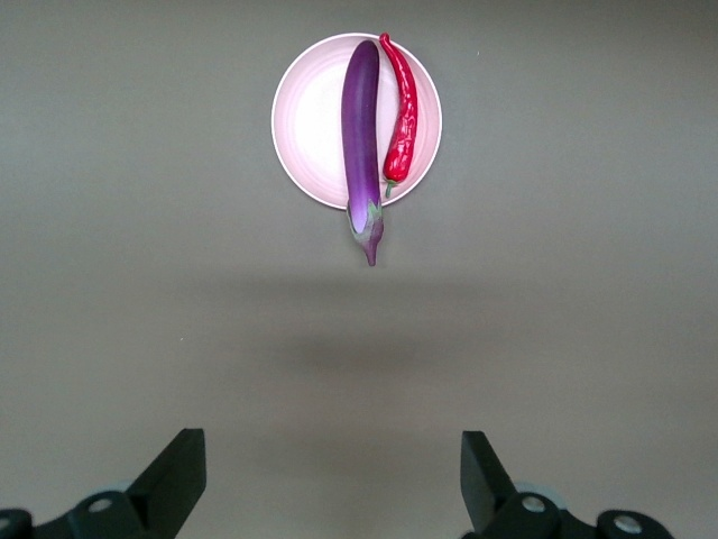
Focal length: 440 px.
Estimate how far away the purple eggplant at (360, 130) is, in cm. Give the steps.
True size: about 22.8 cm
Edge pixels: (358, 45), (364, 249)
Apparent size = sqrt((364 - 358)^2 + (249 - 45)^2) = 204 px
Depth = focal length * true size / apparent size = 440 * 22.8 / 204 = 49.2 cm
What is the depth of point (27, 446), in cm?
60.0
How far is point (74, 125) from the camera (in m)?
0.53
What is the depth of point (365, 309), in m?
0.56
